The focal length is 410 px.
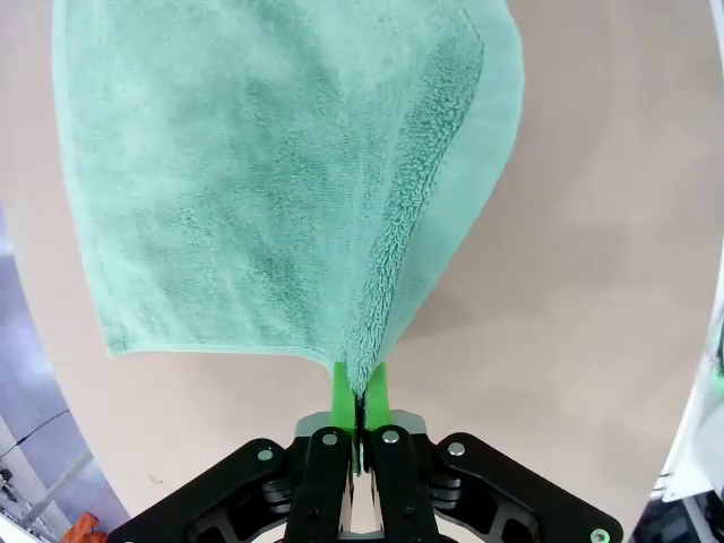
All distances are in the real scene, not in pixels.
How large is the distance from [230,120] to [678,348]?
0.33 meters

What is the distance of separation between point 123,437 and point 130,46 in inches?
14.36

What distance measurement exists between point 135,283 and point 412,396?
220mm

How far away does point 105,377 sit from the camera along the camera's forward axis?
33.1 cm

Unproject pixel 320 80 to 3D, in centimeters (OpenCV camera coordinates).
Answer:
(-2.2, -10.9, 20.7)

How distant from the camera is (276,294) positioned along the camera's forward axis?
258 mm

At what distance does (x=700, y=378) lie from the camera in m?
0.36

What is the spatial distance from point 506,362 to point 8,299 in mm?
2342

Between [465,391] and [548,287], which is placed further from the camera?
[465,391]

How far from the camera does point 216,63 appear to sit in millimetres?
211

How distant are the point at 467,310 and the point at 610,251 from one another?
0.10 m

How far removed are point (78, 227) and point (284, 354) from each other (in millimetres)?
199

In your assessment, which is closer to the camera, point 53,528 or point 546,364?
point 546,364

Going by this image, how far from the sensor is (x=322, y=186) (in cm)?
22.9

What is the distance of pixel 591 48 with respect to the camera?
6.87 inches

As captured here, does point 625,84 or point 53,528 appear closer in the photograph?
point 625,84

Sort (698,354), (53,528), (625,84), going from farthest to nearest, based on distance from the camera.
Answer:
(53,528) > (698,354) > (625,84)

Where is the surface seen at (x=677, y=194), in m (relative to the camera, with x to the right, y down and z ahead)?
(0.189, -0.051, 0.190)

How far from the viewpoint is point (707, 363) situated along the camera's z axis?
35.3 centimetres

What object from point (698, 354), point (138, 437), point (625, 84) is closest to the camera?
point (625, 84)

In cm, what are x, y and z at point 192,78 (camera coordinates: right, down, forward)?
(-10.3, -12.3, 21.7)

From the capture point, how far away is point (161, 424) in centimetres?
33.4

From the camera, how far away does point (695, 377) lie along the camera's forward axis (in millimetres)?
223
